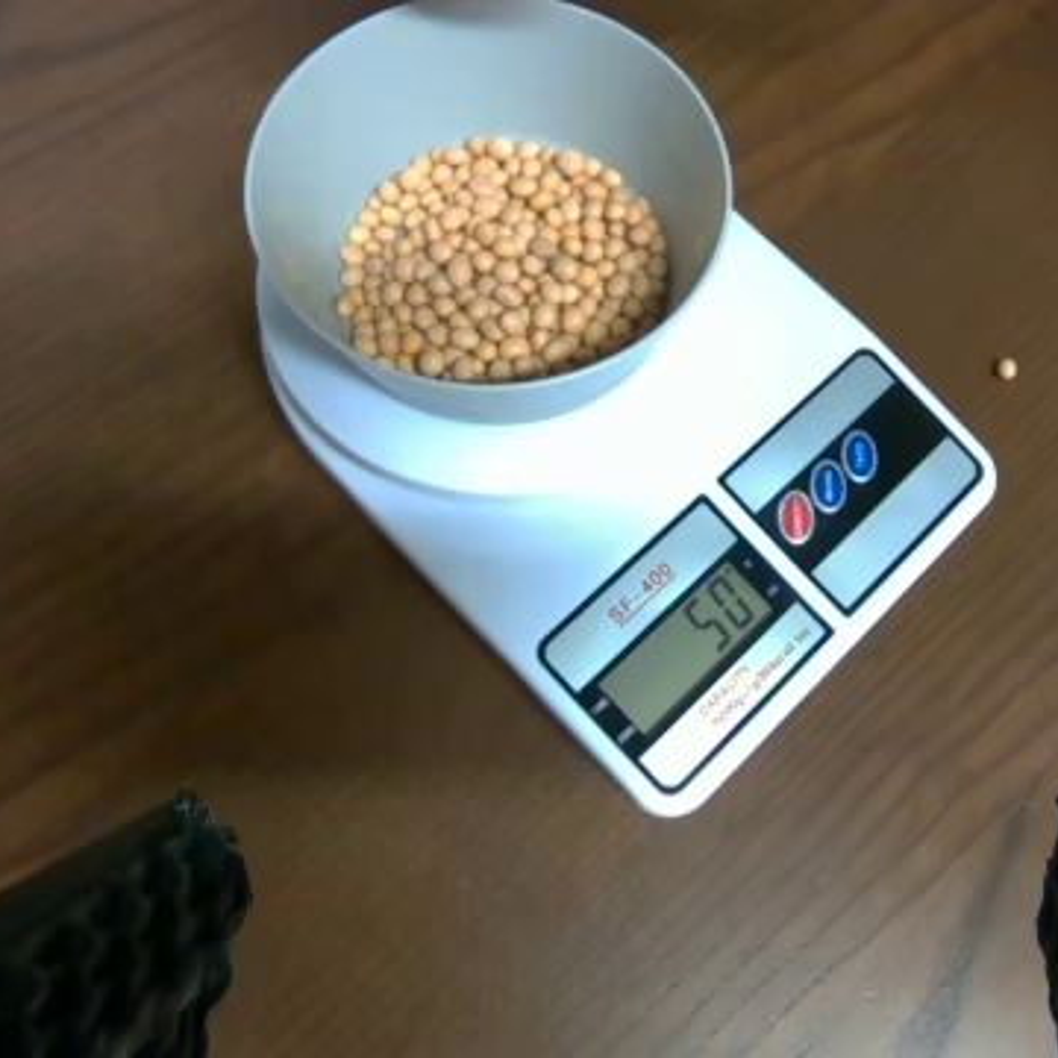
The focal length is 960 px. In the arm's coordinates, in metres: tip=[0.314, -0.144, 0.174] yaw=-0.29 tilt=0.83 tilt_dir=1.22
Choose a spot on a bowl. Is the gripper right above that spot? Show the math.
Bowl: at (451, 72)
Where the gripper would land: (602, 887)
Offset right in the image ≈ -0.052 m
Offset up in the image ≈ 0.217 m
Image right, in the arm's axes = (cos(yaw), sin(yaw)) = (cos(-0.29), sin(-0.29)) = (0.958, -0.286)
Image up, in the arm's axes = (-sin(yaw), cos(yaw)) = (0.286, 0.958)
Move = offset right · image right + offset up · image up = -0.052 · (0.958, -0.286) + 0.217 · (0.286, 0.958) = (0.012, 0.223) m
Goal = tip + move = (0.314, -0.144) + (0.012, 0.223) = (0.326, 0.079) m
Distance to move = √(0.012² + 0.223²) = 0.223 m
Lined up (within 0.02 m)? 0.223 ≥ 0.02, so no
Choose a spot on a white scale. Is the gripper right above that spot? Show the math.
White scale: at (674, 539)
Where the gripper would land: (602, 887)
Offset right in the image ≈ 0.017 m
Offset up in the image ≈ 0.094 m
Image right, in the arm's axes = (cos(yaw), sin(yaw)) = (cos(-0.29), sin(-0.29)) = (0.958, -0.286)
Image up, in the arm's axes = (-sin(yaw), cos(yaw)) = (0.286, 0.958)
Move = offset right · image right + offset up · image up = 0.017 · (0.958, -0.286) + 0.094 · (0.286, 0.958) = (0.043, 0.085) m
Goal = tip + move = (0.314, -0.144) + (0.043, 0.085) = (0.357, -0.059) m
Distance to move = √(0.043² + 0.085²) = 0.095 m
Lined up (within 0.02 m)? 0.095 ≥ 0.02, so no
